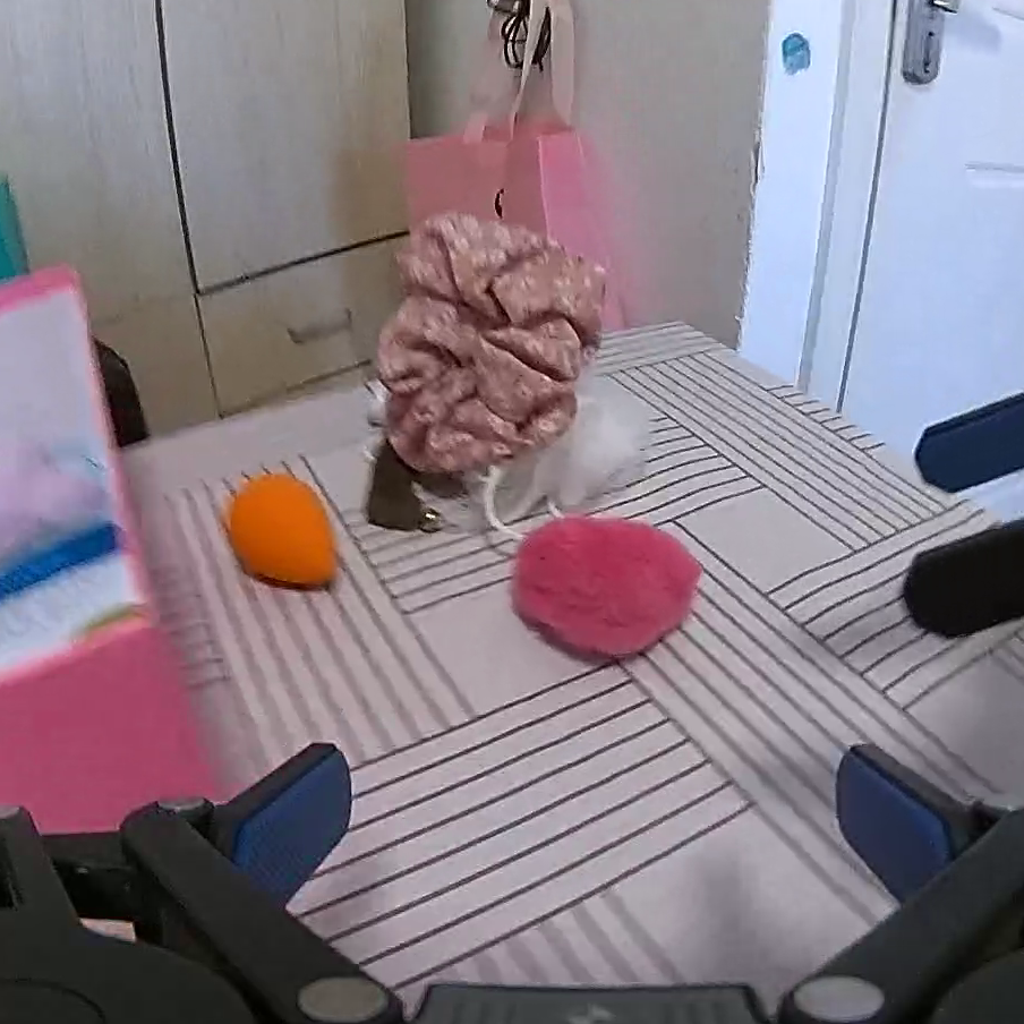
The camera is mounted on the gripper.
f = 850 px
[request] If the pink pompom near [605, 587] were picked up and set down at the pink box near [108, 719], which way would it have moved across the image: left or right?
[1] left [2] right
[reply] [1]
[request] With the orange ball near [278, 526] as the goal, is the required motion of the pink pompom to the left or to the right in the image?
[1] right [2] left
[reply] [2]
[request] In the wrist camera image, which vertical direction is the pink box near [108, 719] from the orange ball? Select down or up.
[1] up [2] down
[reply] [2]
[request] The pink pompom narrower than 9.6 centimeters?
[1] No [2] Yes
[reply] [2]
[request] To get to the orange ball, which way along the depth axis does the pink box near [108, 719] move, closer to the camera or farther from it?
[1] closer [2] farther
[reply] [2]
